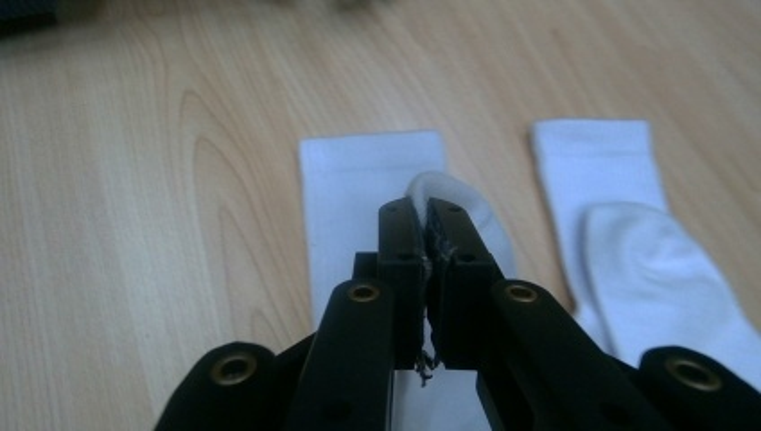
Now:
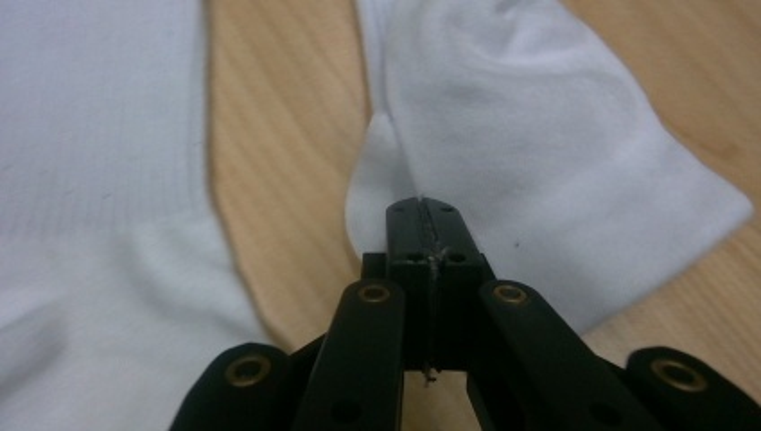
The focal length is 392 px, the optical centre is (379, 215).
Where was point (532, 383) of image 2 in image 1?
on the gripper
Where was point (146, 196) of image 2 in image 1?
hidden
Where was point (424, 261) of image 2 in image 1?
on the gripper
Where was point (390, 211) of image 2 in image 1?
on the gripper
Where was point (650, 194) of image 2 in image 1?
hidden
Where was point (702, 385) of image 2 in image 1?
on the gripper
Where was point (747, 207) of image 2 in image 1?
out of view
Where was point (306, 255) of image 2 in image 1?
hidden
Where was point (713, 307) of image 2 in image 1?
out of view
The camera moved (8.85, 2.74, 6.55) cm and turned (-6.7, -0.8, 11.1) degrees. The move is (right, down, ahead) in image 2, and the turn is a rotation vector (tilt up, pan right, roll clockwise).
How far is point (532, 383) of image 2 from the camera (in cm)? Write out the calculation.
Same point in image 1: it moves with the camera, so can't triangulate
Depth by eye ≈ 5.2 cm
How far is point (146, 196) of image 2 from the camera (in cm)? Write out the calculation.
Same point in image 1: hidden, so can't triangulate
Depth by eye ≈ 10.9 cm
